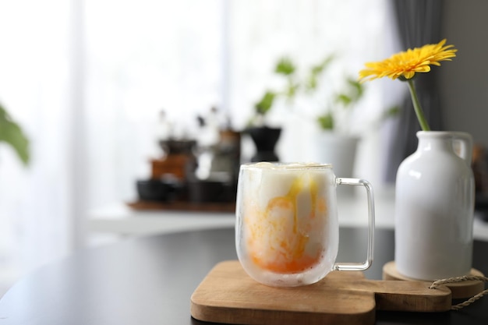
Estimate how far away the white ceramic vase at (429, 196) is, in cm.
68.3
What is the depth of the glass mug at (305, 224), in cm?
61.9
